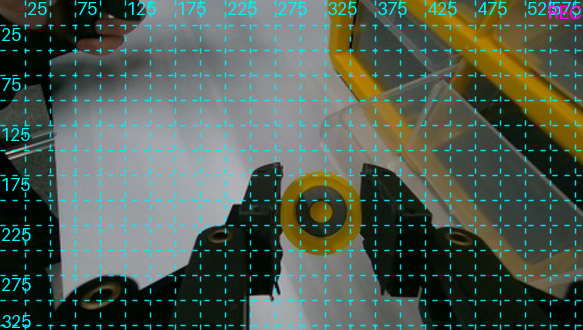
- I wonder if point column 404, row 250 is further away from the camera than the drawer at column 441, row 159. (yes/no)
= No.
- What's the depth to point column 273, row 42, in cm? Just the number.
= 34.7
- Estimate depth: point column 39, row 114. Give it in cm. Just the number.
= 121.2
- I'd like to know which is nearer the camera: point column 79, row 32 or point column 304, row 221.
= point column 304, row 221
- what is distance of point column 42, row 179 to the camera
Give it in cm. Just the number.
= 103.9
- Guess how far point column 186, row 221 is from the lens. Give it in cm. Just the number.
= 23.7
